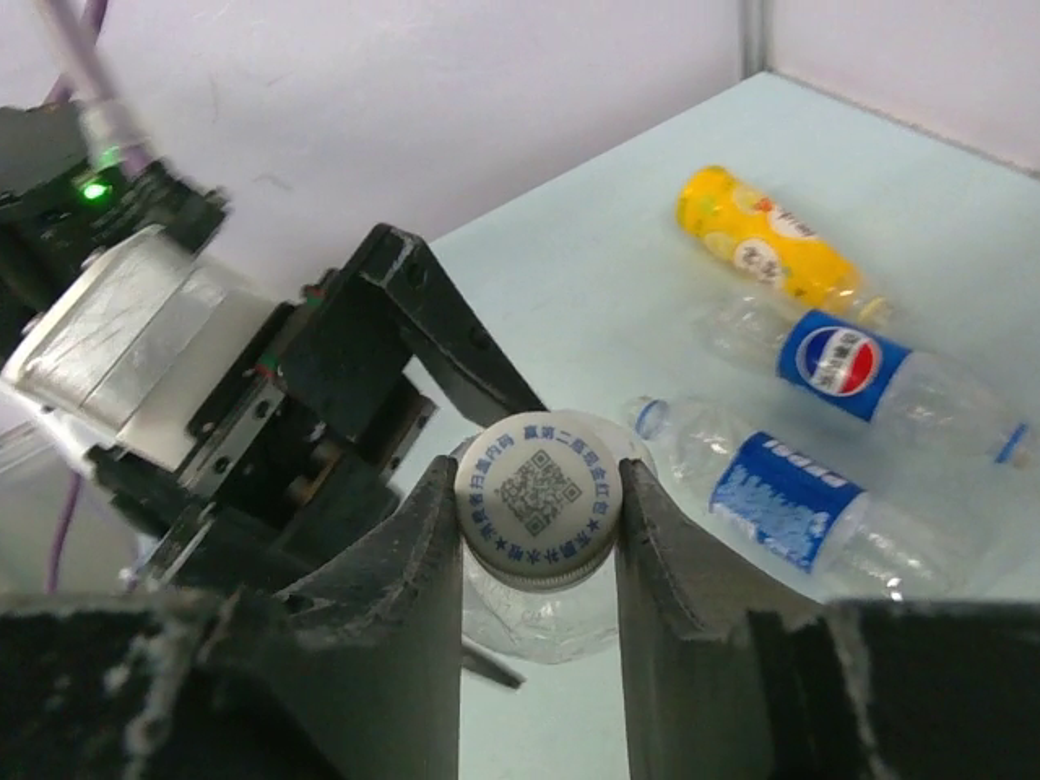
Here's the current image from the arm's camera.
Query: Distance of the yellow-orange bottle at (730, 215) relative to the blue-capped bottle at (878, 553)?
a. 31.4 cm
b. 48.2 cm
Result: a. 31.4 cm
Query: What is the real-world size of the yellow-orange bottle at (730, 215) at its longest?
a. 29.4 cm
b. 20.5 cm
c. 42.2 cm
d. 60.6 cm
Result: b. 20.5 cm
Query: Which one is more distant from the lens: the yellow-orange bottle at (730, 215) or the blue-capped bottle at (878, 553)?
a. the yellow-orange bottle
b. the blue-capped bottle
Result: a. the yellow-orange bottle
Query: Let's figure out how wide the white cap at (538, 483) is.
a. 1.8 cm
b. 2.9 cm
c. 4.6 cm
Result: b. 2.9 cm
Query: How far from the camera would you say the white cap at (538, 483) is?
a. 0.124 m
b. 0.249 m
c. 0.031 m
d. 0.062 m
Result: a. 0.124 m
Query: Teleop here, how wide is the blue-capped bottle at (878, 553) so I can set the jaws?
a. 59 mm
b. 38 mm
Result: a. 59 mm
